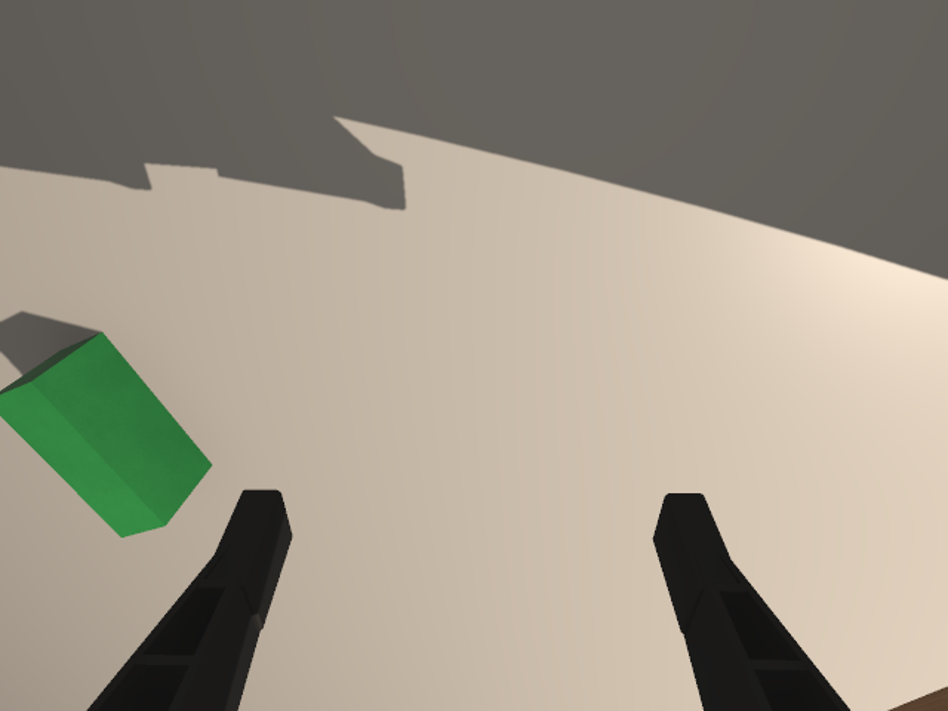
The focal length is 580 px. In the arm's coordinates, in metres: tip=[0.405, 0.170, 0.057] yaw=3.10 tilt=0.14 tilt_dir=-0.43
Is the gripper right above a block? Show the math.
Block: pixel (105, 436)
Going straight down, the gripper lands at: (517, 270)
Offset right in the image ≈ -0.201 m
Offset up in the image ≈ -0.085 m
Image right, in the arm's axes = (cos(yaw), sin(yaw)) = (cos(3.10), sin(3.10)) = (-0.999, 0.042)
Image up, in the arm's axes = (-sin(yaw), cos(yaw)) = (-0.042, -0.999)
Move = offset right × image right + offset up × image up = -0.201 × (-0.999, 0.042) + (-0.085) × (-0.042, -0.999) = (0.204, 0.076) m
Goal = tip + move = (0.405, 0.170) + (0.204, 0.076) = (0.609, 0.246) m
Length of the move = √(0.204² + 0.076²) = 0.218 m
Lined up (within 0.02 m)? 0.218 ≥ 0.02, so no
